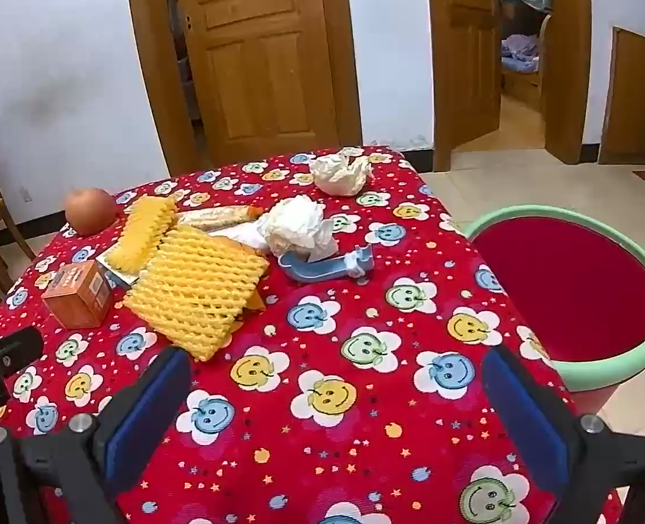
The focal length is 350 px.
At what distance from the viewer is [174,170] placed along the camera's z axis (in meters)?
1.642

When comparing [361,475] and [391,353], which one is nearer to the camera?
[361,475]

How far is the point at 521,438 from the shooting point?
0.074 m

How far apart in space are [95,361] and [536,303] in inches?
20.00

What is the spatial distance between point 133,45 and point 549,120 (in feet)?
7.872

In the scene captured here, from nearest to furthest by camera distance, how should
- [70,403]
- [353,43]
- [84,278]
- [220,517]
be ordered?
[220,517], [70,403], [84,278], [353,43]

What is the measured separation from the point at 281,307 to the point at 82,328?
19.2 centimetres

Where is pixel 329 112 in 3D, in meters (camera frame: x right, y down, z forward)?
(0.030, -0.758, 1.675)

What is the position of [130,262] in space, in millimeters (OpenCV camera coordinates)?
(-173, 2, 285)

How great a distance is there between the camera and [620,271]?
29.8cm

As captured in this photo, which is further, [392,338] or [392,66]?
[392,66]

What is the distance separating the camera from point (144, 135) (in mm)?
1511

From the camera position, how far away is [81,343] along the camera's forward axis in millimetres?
253

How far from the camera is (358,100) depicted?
1.471m

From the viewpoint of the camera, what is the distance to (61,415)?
19.1 centimetres

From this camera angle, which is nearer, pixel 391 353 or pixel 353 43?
pixel 391 353

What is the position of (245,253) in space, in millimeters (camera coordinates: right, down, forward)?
(-57, -6, 257)

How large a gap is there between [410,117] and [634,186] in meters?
1.413

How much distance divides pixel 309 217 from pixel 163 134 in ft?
5.208

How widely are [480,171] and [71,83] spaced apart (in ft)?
7.158

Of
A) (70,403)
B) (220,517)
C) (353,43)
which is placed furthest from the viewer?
(353,43)

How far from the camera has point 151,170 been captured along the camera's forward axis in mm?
1631

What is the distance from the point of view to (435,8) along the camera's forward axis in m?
1.194
